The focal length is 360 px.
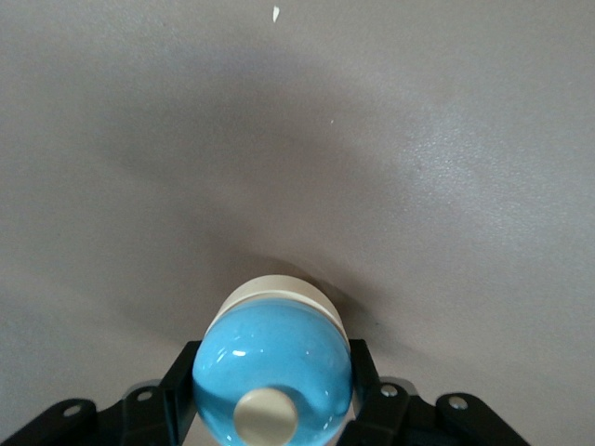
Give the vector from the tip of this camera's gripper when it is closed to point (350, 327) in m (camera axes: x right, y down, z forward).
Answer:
(0.034, -0.012, 0.001)

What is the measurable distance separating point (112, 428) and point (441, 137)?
15.1 centimetres

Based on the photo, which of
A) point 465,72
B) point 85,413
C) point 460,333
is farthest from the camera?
point 460,333

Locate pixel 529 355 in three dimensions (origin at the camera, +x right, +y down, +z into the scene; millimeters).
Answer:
(104, 59, 161)

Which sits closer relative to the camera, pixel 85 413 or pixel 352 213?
pixel 85 413

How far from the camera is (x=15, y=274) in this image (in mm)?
173

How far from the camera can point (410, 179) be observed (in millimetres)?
147

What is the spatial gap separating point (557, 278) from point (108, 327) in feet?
0.681

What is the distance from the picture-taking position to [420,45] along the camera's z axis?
0.135 m

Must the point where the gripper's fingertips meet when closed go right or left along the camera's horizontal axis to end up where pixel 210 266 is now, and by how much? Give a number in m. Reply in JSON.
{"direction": "left", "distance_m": 0.030}

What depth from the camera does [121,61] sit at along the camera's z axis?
14.6 cm

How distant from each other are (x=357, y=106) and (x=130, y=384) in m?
0.174

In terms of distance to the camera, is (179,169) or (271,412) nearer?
(271,412)

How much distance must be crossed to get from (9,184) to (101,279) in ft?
0.194

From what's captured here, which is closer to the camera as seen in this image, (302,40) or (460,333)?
(302,40)

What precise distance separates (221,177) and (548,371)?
17.1 centimetres

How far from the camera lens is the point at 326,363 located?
0.123 meters

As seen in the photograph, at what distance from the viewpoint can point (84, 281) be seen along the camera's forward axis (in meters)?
0.171

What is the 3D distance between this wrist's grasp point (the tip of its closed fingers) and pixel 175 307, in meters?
0.053

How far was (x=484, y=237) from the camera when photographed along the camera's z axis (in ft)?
0.494

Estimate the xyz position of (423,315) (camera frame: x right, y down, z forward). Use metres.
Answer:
(0.056, 0.041, 0.161)

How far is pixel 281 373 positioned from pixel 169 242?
0.080 metres

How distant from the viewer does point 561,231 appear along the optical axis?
14.7 centimetres

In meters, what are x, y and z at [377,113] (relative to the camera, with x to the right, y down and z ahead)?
(0.031, -0.044, 0.142)

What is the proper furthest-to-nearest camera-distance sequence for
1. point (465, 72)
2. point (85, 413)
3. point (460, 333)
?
point (460, 333) > point (465, 72) > point (85, 413)

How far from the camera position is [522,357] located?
0.162 meters

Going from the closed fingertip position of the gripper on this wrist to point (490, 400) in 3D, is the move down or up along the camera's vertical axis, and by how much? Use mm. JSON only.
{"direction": "down", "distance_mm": 24}
